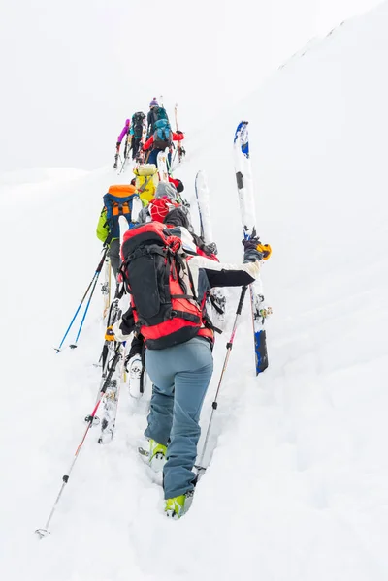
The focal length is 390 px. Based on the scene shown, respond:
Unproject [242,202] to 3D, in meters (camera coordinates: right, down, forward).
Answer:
(0.53, -0.95, 4.18)

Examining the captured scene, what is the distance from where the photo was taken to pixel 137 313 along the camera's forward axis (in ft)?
9.34

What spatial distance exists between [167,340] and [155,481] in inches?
49.6

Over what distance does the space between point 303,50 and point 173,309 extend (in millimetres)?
22068

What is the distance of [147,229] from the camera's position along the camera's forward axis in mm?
2758

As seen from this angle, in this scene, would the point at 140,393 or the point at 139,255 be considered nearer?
the point at 139,255

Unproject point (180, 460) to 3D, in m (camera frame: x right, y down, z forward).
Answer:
(-0.09, 1.22, 2.76)

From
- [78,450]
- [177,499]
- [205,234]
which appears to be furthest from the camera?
[205,234]

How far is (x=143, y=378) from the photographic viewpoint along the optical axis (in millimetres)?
4238

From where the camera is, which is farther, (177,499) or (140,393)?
(140,393)

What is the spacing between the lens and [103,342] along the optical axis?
18.8ft

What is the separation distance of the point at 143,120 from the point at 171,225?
12428mm

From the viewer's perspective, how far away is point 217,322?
468 centimetres

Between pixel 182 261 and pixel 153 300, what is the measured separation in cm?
39

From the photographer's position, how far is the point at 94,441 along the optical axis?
368 cm

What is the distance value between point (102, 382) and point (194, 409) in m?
1.68

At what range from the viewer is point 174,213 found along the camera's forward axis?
3580mm

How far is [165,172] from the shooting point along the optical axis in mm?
8141

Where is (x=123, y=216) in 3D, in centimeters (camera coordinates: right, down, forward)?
(-98, -103, 537)

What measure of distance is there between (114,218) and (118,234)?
0.77 feet

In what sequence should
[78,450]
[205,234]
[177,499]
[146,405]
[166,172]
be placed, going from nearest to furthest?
1. [177,499]
2. [78,450]
3. [146,405]
4. [205,234]
5. [166,172]

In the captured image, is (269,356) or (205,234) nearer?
(269,356)

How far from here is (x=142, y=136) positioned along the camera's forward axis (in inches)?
562
